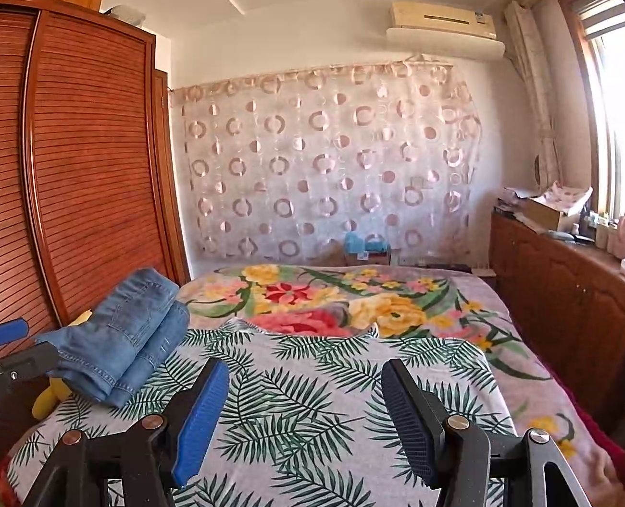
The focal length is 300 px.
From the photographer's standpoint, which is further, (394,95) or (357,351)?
(394,95)

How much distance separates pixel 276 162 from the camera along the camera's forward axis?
199.5 centimetres

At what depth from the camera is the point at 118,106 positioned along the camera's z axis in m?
0.92

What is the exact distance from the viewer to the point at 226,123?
76.71 inches

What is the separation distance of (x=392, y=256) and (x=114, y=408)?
6.336 feet

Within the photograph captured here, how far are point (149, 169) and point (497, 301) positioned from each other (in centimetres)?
163.3

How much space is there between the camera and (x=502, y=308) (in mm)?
1021

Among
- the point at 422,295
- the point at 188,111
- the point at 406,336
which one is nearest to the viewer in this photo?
the point at 406,336

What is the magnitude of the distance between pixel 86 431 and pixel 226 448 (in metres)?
0.22

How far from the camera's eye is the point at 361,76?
5.717 feet

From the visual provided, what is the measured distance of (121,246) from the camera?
998 mm

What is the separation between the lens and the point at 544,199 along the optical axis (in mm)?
1341

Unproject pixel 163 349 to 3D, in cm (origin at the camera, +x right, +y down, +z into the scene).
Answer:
(-24.7, 15.4, 42.8)

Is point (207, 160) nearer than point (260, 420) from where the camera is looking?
No

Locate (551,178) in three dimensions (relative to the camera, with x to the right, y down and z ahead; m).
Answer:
(1.495, -0.524, 1.383)

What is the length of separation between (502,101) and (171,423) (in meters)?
2.39

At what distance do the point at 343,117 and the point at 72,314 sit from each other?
185.4 centimetres

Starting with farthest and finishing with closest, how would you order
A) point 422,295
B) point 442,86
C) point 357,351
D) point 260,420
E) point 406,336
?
point 442,86, point 422,295, point 406,336, point 357,351, point 260,420

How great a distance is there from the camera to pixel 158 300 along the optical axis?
45.9 centimetres

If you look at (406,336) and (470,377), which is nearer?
(470,377)

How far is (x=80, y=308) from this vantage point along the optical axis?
0.76m

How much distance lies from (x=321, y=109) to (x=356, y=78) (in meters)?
0.33

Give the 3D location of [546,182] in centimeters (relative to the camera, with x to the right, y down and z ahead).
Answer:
(147.7, -50.4, 141.5)
